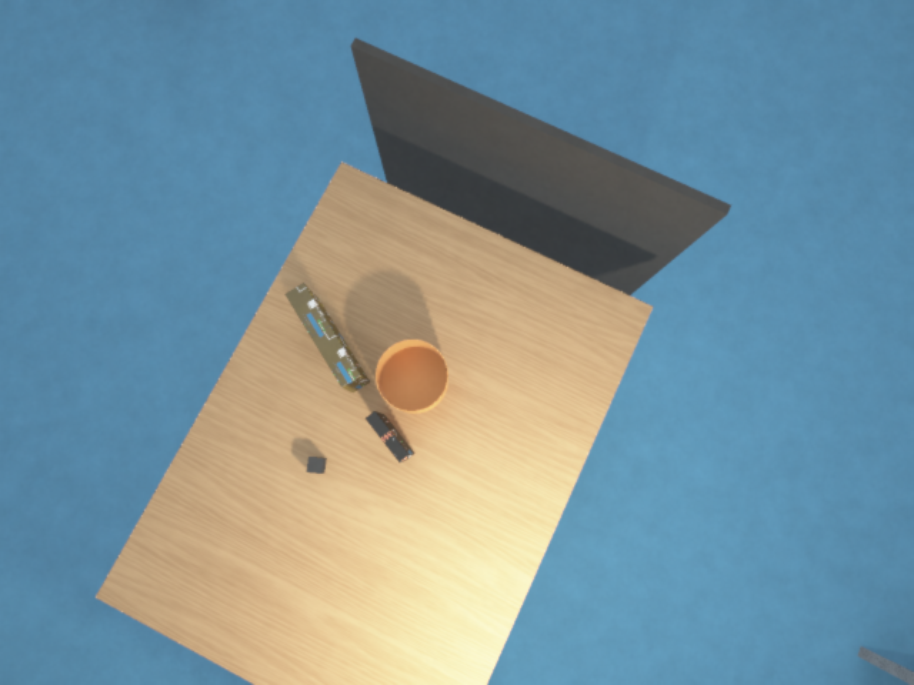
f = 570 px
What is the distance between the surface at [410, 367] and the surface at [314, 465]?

27.1 cm.

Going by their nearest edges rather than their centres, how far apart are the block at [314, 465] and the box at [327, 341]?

14.0 cm.

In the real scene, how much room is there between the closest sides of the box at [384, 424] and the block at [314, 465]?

12.3 cm.

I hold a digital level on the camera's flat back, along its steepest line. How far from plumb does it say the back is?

80 deg.

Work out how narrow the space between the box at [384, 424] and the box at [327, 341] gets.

7.2 cm.

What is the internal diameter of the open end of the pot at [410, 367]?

13.7 cm.

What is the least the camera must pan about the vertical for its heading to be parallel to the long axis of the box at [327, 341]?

33 deg.

